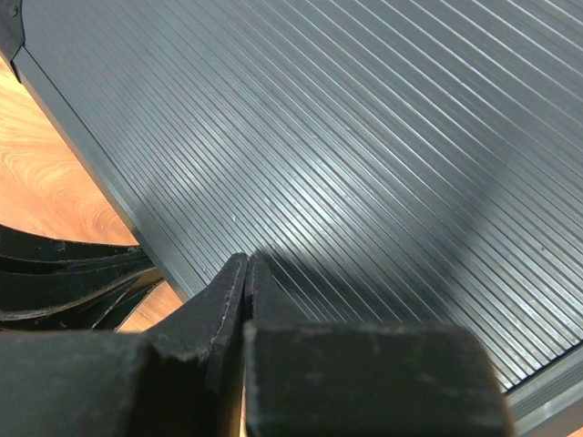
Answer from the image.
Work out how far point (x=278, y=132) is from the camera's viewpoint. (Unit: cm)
approximately 14.6cm
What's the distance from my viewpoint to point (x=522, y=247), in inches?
approximately 4.7in
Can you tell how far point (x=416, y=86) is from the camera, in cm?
approximately 12.9cm
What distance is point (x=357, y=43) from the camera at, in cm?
approximately 13.5cm
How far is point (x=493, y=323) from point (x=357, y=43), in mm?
approximately 100mm
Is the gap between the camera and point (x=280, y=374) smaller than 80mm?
yes
